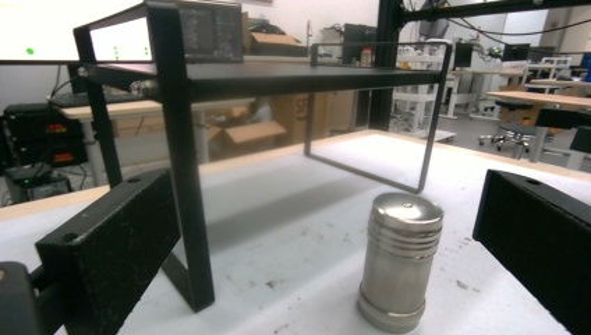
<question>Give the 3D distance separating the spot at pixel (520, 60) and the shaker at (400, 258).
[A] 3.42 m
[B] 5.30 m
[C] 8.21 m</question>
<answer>[B]</answer>
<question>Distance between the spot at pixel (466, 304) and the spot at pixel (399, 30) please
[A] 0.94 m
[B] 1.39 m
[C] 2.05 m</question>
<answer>[B]</answer>
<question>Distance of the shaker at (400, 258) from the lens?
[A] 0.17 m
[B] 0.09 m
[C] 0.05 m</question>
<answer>[A]</answer>
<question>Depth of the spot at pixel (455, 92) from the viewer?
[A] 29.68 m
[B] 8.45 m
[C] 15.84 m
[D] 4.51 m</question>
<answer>[D]</answer>
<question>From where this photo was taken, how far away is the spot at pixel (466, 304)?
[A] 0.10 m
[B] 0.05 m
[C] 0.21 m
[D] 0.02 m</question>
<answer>[C]</answer>
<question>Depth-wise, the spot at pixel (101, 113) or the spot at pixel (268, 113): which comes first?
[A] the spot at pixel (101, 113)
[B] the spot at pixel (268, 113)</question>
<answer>[A]</answer>
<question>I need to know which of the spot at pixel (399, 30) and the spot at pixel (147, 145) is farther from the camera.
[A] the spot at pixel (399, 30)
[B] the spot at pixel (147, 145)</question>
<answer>[B]</answer>
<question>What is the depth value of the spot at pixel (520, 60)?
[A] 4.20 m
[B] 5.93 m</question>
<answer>[A]</answer>
